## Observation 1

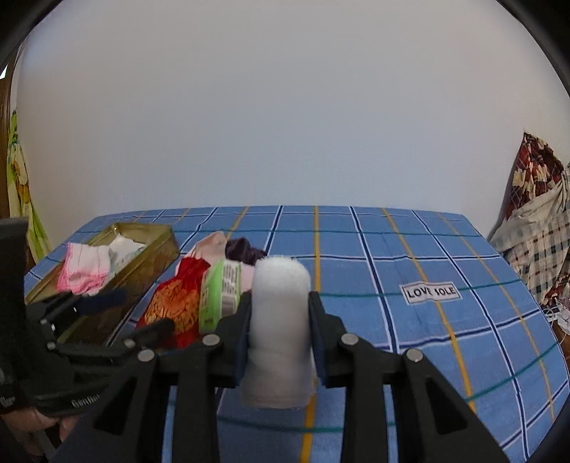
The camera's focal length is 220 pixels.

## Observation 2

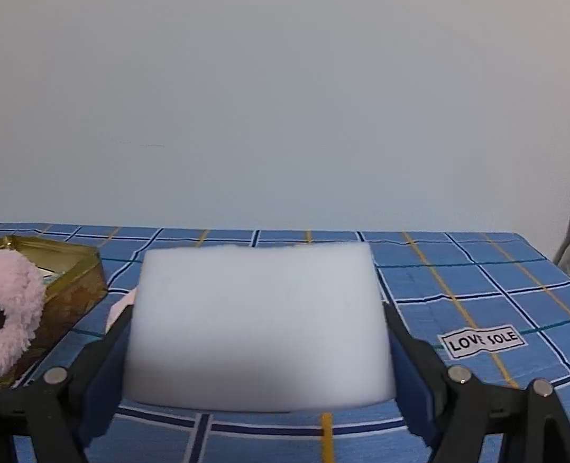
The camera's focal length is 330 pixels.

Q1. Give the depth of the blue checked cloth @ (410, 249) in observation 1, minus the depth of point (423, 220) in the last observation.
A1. -20.5 cm.

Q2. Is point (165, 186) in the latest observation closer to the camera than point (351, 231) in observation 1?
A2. No.

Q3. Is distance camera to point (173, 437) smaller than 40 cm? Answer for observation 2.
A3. Yes.

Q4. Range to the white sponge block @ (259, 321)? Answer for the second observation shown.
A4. 10.3 cm.

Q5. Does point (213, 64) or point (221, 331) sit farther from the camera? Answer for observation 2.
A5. Point (213, 64).

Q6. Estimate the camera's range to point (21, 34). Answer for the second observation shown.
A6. 40.8 cm.

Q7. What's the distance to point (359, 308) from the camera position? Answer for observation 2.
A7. 10.6 cm.

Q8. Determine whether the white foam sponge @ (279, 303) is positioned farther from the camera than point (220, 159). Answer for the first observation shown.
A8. No.

